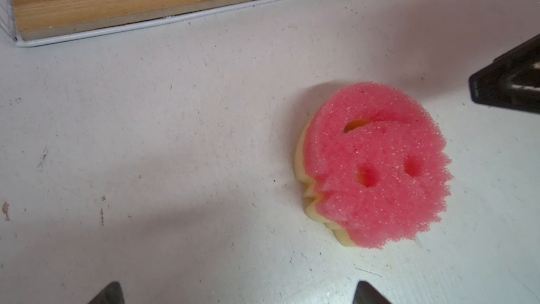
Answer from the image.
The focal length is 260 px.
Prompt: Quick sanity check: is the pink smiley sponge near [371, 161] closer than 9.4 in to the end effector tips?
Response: Yep.

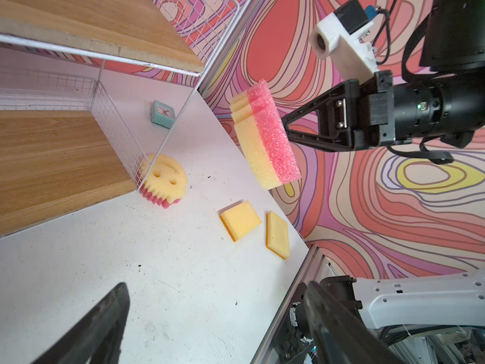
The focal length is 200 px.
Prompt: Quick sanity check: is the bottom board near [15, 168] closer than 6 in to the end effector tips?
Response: Nope.

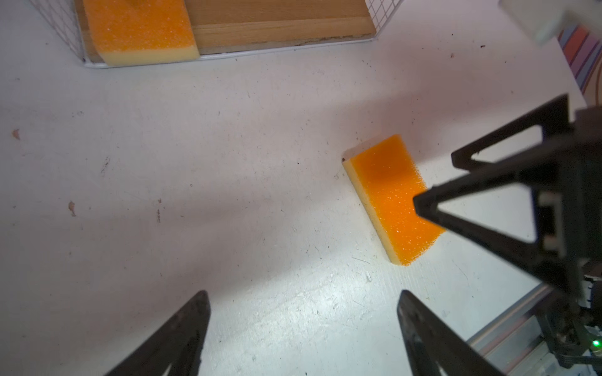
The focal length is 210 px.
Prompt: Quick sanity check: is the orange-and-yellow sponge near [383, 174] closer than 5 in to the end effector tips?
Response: Nope.

